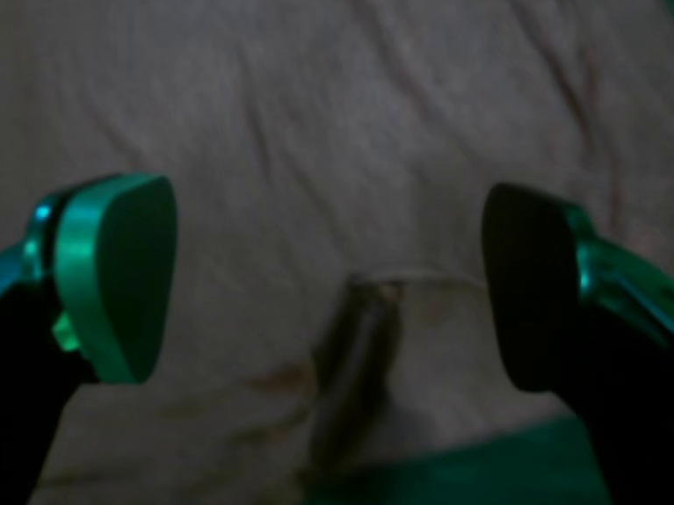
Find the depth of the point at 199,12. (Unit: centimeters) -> 24.5 centimeters
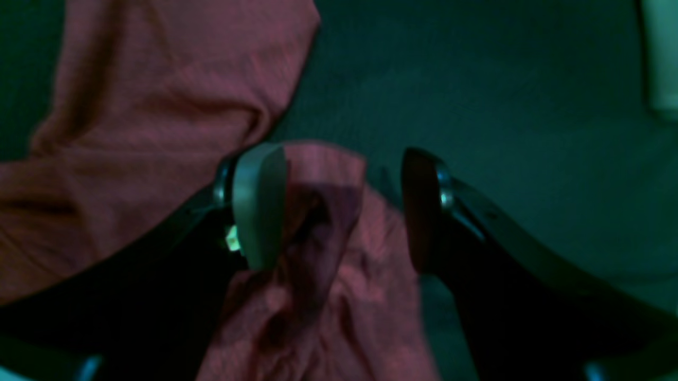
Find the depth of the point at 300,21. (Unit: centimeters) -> 14.6 centimeters
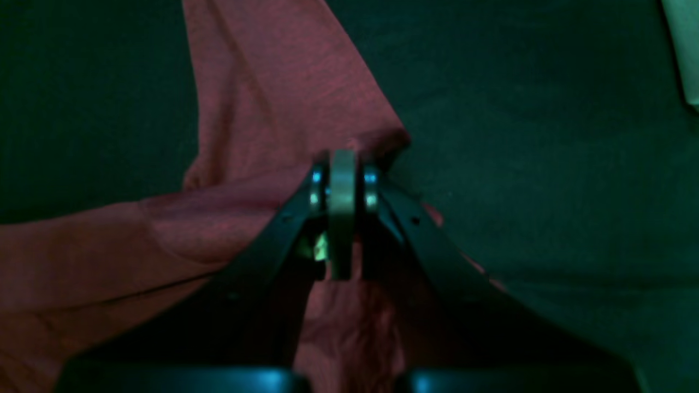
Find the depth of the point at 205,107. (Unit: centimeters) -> 21.0 centimeters
